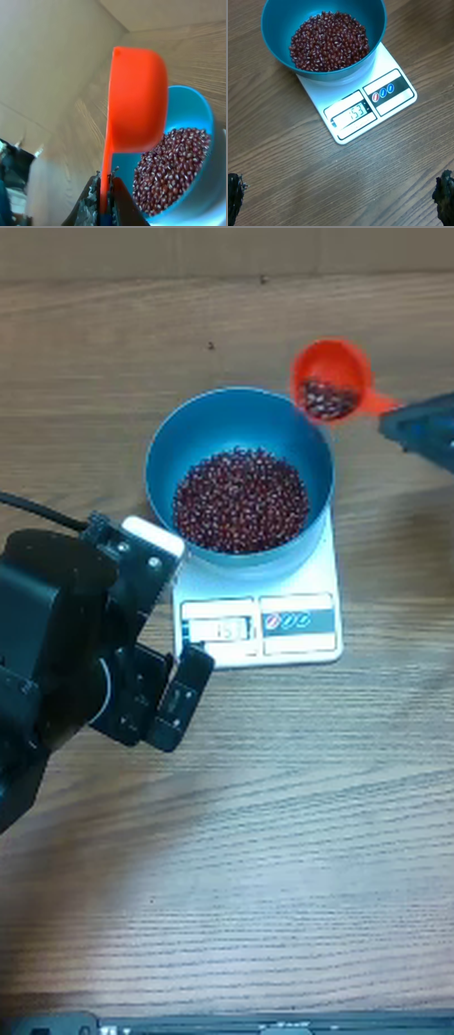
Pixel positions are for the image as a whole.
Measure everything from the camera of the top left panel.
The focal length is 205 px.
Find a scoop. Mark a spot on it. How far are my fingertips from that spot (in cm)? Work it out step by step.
Where the fingertips would meet: pixel (110, 186), depth ~ 9.5 cm
Scoop: pixel (138, 94), depth ~ 9.5 cm
Ahead = object depth - fingertip depth = 9.5 - 9.5 = 0.0 cm
Right of the fingertips ~ 1.3 cm
Down from the fingertips ~ -4.3 cm
Straight-line distance = sqrt(ahead**2 + right**2 + down**2) = sqrt(0.0**2 + 1.3**2 + (-4.3)**2) = 4.5 cm
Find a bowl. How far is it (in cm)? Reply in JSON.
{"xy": [197, 109], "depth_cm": 25.3}
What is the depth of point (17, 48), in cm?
86.8
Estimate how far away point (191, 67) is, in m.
0.43
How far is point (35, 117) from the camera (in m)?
0.99
